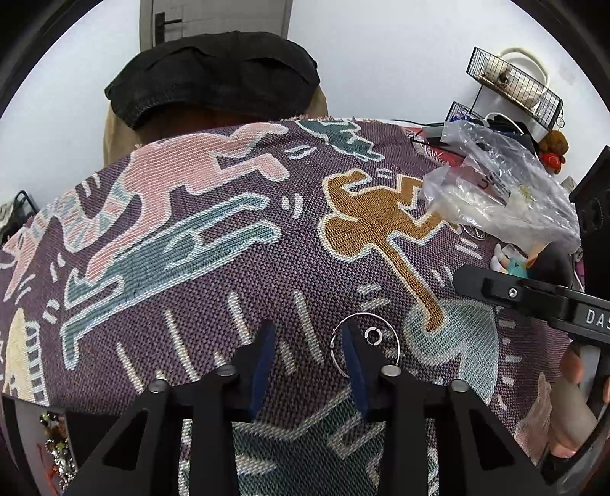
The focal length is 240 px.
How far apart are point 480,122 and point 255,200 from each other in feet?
1.238

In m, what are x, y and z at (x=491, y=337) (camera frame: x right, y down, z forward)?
(0.172, 0.068, 0.162)

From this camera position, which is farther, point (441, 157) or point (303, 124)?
point (441, 157)

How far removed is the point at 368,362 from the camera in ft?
0.275

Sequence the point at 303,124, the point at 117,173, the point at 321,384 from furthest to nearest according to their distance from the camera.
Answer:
the point at 303,124 → the point at 117,173 → the point at 321,384

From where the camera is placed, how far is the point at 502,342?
160mm

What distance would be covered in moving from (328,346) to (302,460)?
7.8cm

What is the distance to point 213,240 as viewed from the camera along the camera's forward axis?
0.182 meters

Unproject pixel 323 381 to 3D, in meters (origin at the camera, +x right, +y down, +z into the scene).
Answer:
(0.011, 0.073, 0.135)

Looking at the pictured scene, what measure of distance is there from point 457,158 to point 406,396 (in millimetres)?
364

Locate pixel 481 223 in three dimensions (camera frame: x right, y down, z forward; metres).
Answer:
(0.180, -0.043, 0.191)

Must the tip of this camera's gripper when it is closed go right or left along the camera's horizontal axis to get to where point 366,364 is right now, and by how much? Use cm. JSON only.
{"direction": "right", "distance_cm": 2.3}

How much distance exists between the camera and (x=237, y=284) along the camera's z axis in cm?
16.5

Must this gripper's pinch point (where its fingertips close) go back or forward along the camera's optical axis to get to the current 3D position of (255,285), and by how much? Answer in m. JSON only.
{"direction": "forward", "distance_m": 0.036}

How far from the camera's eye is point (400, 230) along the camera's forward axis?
0.218 metres

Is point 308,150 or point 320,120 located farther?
point 320,120

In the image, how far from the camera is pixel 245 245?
183 millimetres

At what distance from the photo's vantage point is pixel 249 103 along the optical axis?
15.43 inches

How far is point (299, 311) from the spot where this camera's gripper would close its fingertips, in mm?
30

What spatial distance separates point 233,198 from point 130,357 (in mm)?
168

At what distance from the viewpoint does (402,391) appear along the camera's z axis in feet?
0.211

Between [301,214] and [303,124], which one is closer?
[301,214]

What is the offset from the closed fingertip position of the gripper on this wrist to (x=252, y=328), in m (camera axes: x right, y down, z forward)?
(-0.036, 0.007, 0.018)

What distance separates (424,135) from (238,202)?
0.396m

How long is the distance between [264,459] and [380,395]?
0.093 meters

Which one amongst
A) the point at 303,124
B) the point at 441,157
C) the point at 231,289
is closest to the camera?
the point at 231,289

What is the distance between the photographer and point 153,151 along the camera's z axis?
20.7 centimetres
